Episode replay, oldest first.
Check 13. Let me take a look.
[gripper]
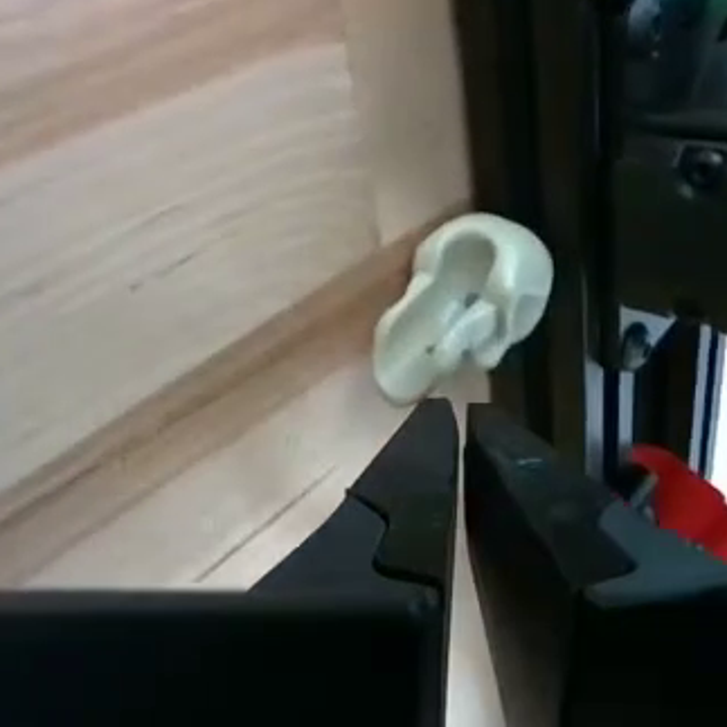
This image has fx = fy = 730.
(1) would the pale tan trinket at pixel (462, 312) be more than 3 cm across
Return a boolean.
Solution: False
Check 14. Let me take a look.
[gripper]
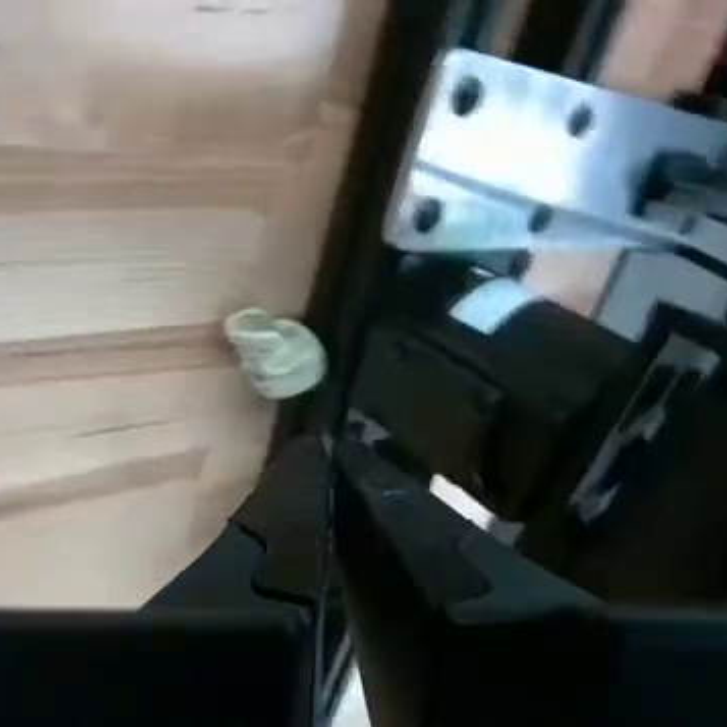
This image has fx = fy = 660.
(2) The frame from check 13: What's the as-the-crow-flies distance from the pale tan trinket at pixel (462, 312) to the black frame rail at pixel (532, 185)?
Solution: About 2.4 cm apart.
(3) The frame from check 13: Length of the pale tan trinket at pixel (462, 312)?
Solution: 3.1 cm end to end.
